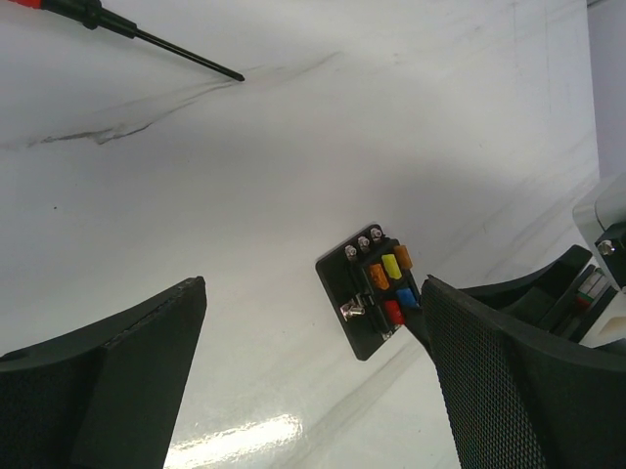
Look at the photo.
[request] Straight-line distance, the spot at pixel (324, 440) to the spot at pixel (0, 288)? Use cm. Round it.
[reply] approx. 21 centimeters
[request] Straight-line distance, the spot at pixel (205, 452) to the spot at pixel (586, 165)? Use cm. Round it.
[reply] approx. 64 centimeters
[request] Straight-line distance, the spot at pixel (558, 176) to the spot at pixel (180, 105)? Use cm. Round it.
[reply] approx. 51 centimeters
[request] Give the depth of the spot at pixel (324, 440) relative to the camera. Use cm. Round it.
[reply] approx. 26 centimeters
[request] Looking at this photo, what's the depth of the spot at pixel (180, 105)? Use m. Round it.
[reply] approx. 0.23 meters
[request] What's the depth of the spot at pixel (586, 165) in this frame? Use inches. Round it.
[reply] approx. 23 inches
